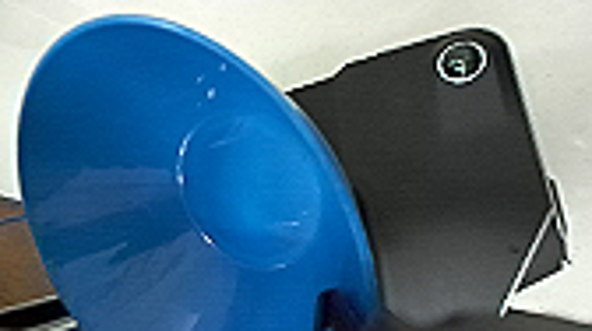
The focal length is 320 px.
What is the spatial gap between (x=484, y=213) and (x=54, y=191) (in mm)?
399

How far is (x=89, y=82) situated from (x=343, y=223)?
0.460 ft

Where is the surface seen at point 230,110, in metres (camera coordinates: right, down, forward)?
(-0.034, -0.029, 0.167)

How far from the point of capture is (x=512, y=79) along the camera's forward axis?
377mm

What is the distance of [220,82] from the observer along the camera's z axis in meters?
0.153

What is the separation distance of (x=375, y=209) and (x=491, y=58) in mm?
235

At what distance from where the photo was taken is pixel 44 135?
0.166 m

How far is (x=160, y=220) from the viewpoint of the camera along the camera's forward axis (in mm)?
195

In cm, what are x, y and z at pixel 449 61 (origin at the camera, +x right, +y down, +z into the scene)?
(19.6, -13.3, 40.5)

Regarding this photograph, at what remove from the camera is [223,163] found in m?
0.181

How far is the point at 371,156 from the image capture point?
1.424 ft

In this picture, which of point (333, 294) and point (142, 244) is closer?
point (333, 294)

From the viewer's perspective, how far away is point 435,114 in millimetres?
408

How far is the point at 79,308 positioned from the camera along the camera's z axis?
18.3cm

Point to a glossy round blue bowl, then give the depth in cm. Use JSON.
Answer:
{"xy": [195, 184], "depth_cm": 19.2}

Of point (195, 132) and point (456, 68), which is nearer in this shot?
point (195, 132)

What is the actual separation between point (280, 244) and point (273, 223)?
12 millimetres

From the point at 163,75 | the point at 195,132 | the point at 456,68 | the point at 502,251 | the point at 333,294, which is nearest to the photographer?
the point at 333,294
